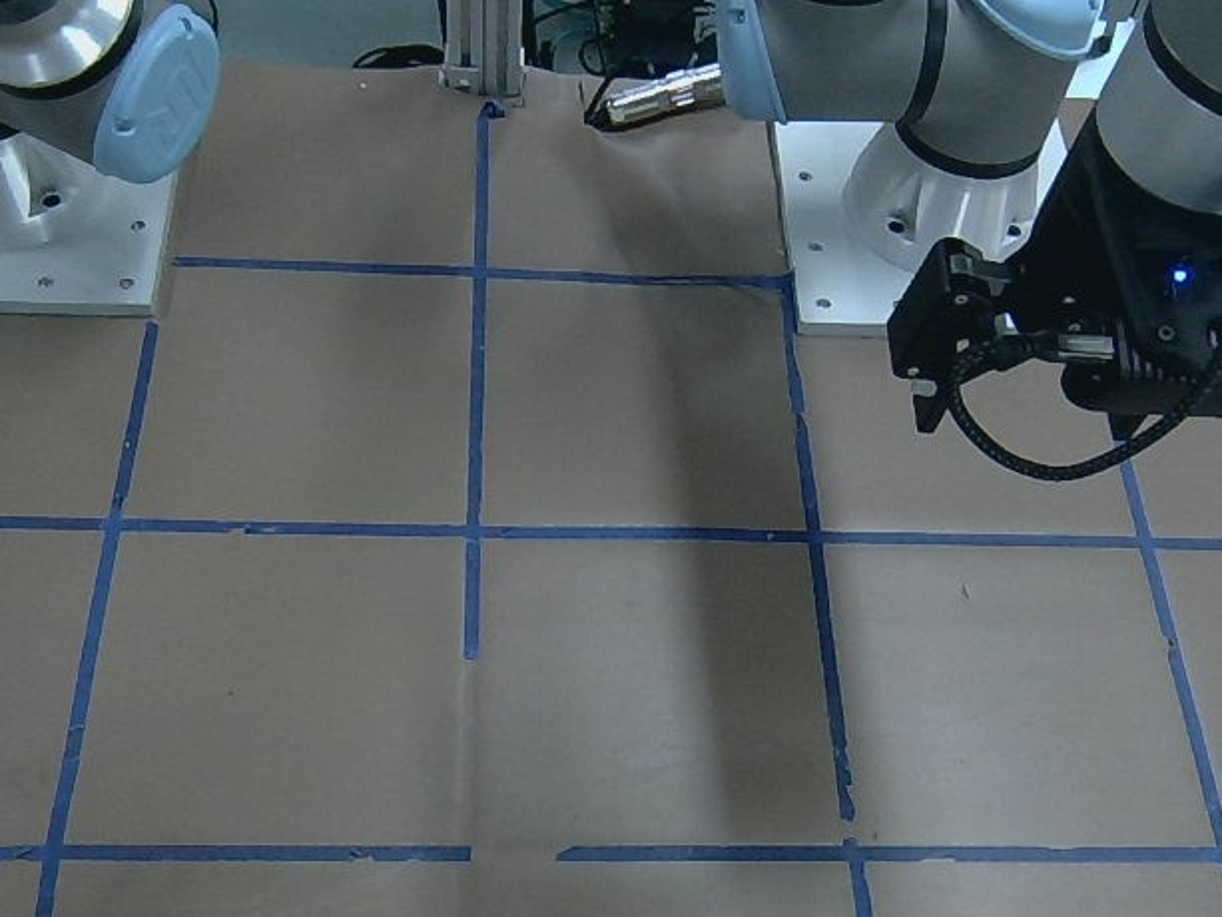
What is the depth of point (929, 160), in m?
1.032
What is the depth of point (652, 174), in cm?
114.4
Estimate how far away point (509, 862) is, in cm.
85.0
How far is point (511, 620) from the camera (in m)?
0.936
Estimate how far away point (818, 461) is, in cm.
101.3
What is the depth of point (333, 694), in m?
0.903
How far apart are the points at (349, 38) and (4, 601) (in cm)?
164.3
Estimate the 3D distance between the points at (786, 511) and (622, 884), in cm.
30.5
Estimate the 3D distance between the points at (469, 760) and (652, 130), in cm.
59.5
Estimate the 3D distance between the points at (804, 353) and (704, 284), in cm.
9.9
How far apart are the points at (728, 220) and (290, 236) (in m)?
0.354
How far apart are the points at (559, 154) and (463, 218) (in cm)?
11.1
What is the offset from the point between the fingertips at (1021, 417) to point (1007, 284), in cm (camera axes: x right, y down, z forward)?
-3.4, -3.8, -9.1
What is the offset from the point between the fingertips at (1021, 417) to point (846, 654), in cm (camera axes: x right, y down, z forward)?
-2.4, 11.1, 29.6
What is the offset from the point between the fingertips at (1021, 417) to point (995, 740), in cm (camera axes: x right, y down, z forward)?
6.8, 16.7, 26.5
